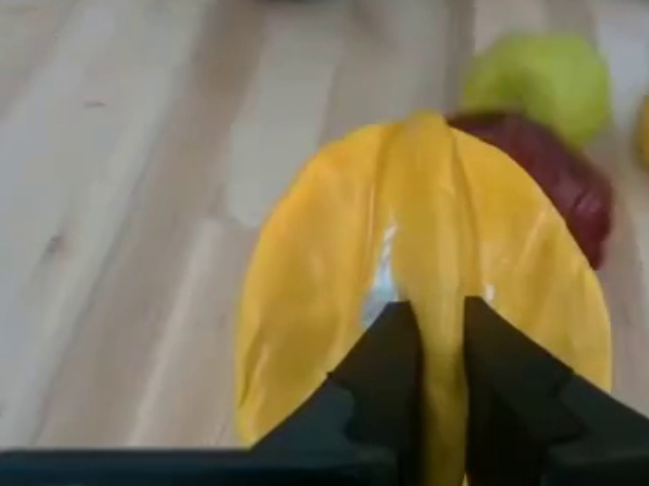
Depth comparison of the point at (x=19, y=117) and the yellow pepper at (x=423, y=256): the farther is the point at (x=19, y=117).
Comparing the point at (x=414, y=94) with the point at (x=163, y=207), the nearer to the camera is the point at (x=163, y=207).
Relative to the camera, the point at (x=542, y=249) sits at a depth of 11.7 cm.
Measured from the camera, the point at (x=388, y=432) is 6.1 cm away.
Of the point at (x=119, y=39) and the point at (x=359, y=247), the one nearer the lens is the point at (x=359, y=247).
